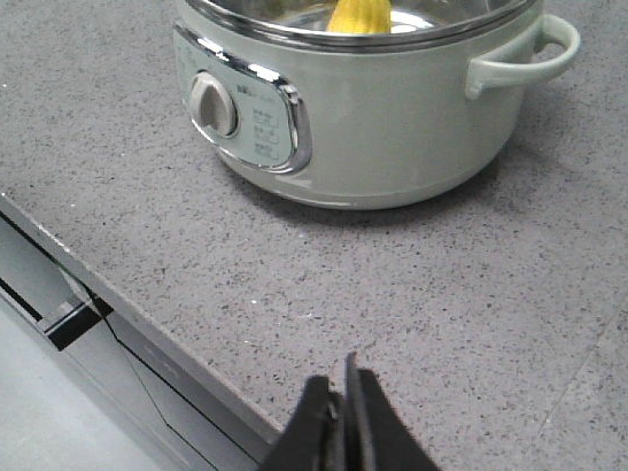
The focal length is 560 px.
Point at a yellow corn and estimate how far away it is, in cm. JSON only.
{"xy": [362, 22], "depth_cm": 39.7}
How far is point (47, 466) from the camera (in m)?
1.107
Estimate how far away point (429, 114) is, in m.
0.325
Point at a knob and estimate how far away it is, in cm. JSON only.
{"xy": [211, 102], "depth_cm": 34.2}
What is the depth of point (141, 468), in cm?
109.9
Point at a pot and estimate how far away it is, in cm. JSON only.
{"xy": [331, 120], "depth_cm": 32.1}
